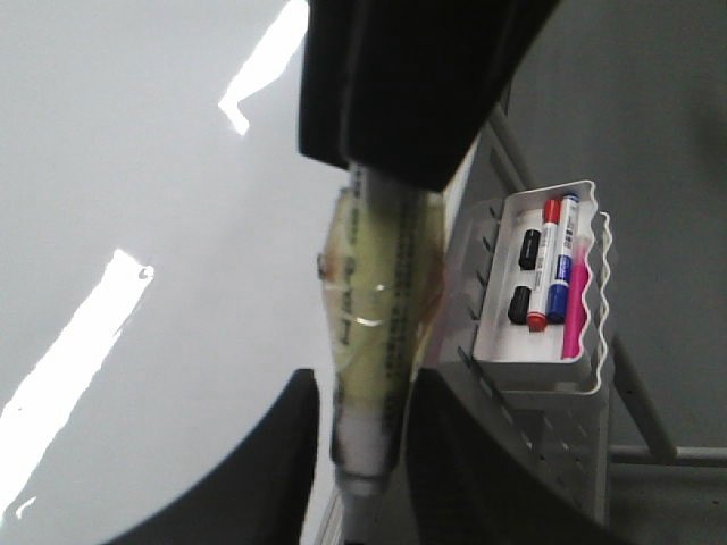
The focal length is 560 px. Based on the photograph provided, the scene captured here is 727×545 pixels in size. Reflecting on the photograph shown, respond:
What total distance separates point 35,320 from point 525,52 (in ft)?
0.852

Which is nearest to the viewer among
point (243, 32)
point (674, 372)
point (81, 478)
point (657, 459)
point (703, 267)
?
point (81, 478)

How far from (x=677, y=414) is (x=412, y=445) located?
1.175 m

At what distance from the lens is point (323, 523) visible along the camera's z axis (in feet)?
0.778

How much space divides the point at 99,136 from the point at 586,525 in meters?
0.353

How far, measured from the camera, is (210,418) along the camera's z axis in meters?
0.256

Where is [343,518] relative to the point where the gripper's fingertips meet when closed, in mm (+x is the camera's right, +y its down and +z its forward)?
(-4, 30, 16)

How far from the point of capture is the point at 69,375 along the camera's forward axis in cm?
25.8

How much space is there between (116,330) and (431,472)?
21.1 cm

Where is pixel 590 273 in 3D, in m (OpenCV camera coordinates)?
(0.187, 0.019, 0.465)

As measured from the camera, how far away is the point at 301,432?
0.107 m

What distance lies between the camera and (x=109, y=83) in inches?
14.81

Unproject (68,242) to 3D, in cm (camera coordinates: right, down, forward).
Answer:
(-15.6, -0.4, 29.9)

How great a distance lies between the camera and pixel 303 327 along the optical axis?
0.959ft

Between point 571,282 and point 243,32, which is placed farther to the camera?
point 571,282

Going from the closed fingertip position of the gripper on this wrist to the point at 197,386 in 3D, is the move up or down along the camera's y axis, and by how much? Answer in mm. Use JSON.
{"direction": "down", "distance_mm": 31}

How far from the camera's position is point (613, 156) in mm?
1588

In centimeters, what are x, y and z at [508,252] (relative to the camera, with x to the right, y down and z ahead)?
(14.0, 0.3, 54.2)

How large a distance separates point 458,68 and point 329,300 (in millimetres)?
54

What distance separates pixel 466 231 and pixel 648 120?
1.430m

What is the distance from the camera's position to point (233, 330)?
0.934ft

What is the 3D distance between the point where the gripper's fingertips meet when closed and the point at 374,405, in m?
0.004

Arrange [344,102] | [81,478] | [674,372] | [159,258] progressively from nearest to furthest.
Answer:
1. [344,102]
2. [81,478]
3. [159,258]
4. [674,372]

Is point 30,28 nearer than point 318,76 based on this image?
No

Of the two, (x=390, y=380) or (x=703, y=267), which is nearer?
(x=390, y=380)

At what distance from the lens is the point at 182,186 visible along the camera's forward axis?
337 mm

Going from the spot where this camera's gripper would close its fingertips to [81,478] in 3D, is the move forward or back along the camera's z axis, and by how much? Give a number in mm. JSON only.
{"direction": "forward", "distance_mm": 117}
